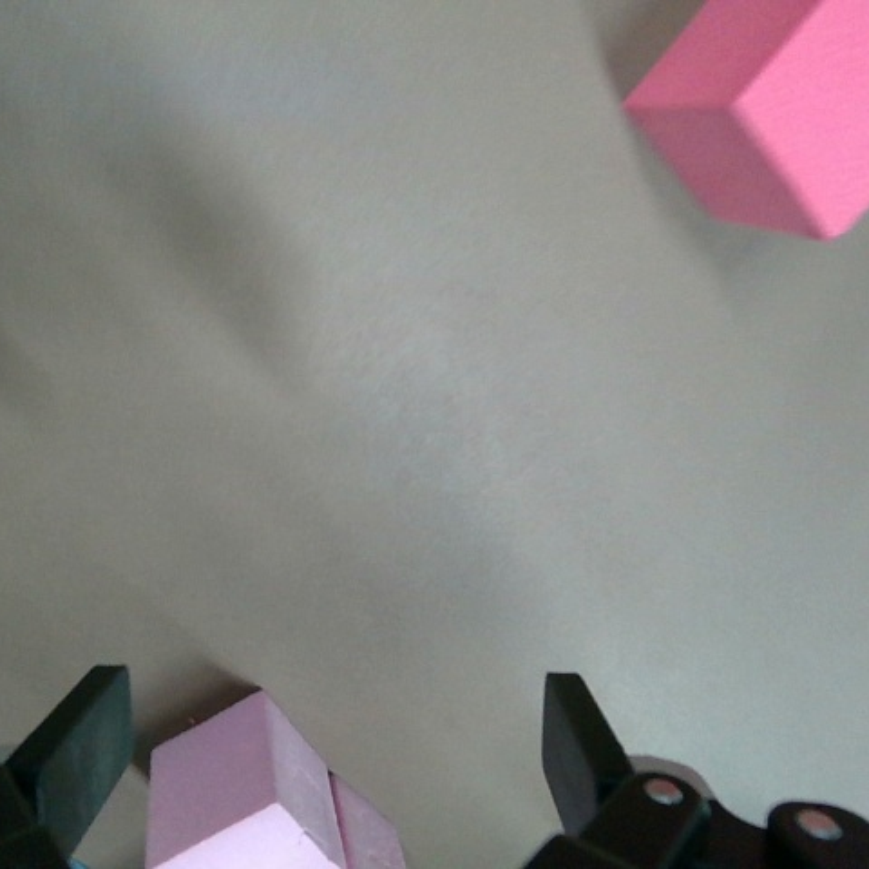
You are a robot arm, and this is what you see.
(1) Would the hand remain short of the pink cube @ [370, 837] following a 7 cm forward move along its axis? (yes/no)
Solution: yes
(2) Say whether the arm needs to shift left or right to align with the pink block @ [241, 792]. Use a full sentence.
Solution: Compared with the jaws, the pink block @ [241, 792] is off to the left.
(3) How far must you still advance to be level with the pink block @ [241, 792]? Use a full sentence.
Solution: Moving straight along its axis, the tool tip reaches the level of the pink block @ [241, 792] after 9.7 cm.
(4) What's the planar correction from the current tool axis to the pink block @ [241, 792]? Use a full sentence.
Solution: The alignment correction needed for the pink block @ [241, 792] in the gripper's own frame is 4.4 cm left and 8.1 cm down.
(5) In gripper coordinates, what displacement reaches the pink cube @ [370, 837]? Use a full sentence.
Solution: In the end effector's frame, the offset from the fingertips to the pink cube @ [370, 837] is 0.4 cm right, 14.4 cm down and 16.1 cm forward.
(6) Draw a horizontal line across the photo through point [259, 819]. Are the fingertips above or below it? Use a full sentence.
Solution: In the photo, the fingertips are above point [259, 819].
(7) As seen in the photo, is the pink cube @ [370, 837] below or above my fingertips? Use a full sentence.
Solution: In the photo, the pink cube @ [370, 837] is below the fingertips.
